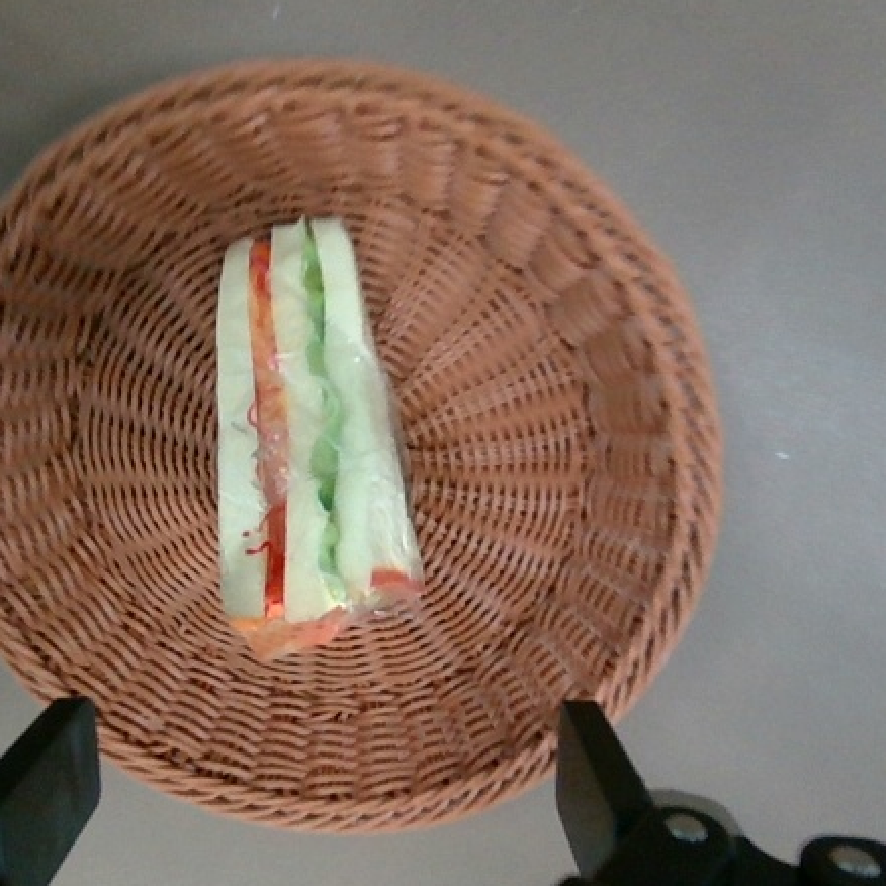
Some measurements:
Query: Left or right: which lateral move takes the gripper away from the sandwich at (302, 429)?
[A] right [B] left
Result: A
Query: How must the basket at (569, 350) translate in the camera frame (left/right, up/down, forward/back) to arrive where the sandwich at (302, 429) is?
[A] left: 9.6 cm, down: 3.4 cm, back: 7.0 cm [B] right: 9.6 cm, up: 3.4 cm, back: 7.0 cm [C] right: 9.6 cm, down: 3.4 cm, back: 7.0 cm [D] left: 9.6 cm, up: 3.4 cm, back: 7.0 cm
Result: A
